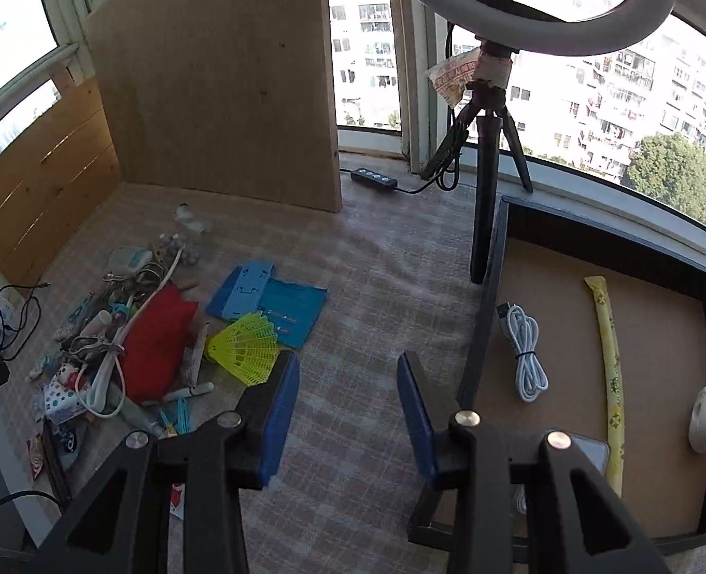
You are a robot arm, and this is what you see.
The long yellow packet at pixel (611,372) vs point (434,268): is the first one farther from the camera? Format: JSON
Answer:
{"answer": false}
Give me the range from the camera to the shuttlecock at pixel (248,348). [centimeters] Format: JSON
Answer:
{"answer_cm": 26.4}
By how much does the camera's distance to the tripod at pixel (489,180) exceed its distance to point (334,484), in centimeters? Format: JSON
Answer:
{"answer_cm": 4.6}
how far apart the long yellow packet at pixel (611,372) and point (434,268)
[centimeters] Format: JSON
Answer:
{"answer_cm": 20.9}
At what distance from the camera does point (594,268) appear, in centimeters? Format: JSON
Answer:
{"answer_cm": 28.5}
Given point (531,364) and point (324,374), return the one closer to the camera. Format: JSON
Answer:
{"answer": "point (531,364)"}
